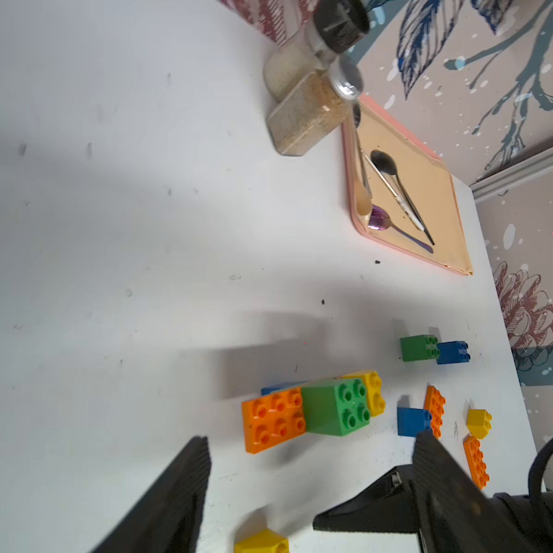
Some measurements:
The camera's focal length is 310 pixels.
(1) When the orange brick at <274, 421> is moved to the blue brick at <413, 419>, does it go right or left in the photo?
Solution: right
(2) quick depth q: does the orange brick at <274, 421> need to go farther from the cam or closer to the cam to get to the blue brick at <413, 419>?
Solution: farther
